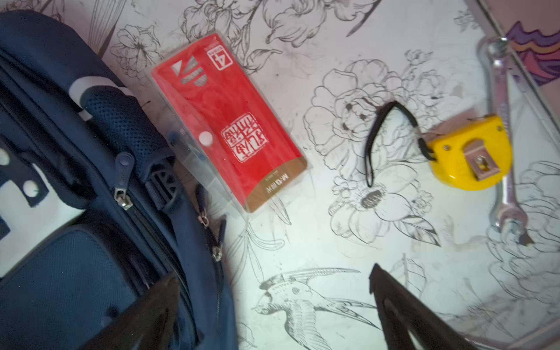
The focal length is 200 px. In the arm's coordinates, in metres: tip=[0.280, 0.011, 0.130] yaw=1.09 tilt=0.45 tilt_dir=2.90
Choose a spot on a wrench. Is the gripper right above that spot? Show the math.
Wrench: pixel (500, 87)
Going straight down, the gripper lands at: (284, 216)
Error right in the picture ≈ 0.205 m
Error up in the picture ≈ 0.121 m
Picture right, in the arm's axes = (cos(yaw), sin(yaw)) = (cos(1.09), sin(1.09)) = (0.462, 0.887)
Picture up, in the arm's axes = (-sin(yaw), cos(yaw)) = (-0.887, 0.462)
Move = error right × picture right + error up × picture up = 0.205 × (0.462, 0.887) + 0.121 × (-0.887, 0.462) = (-0.013, 0.238) m
New position = tip + move = (0.280, 0.011) + (-0.013, 0.238) = (0.267, 0.249) m
Distance to move = √((-0.013)² + 0.238²) = 0.238 m
Lined up (within 0.02 m)? 0.238 ≥ 0.02, so no
